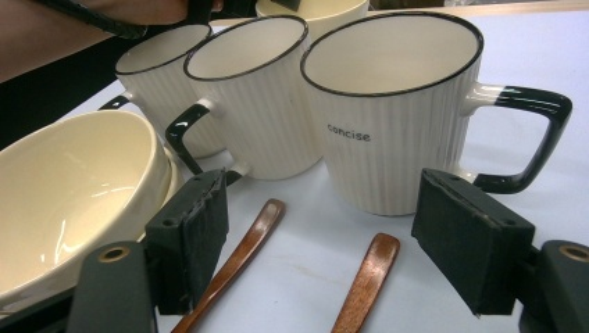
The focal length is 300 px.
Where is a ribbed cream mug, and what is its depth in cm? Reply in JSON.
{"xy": [154, 79], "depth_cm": 22.2}
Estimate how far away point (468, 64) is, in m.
0.127
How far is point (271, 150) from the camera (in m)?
0.212
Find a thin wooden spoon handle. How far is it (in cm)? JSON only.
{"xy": [384, 250], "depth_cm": 17.3}
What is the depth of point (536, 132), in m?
0.212
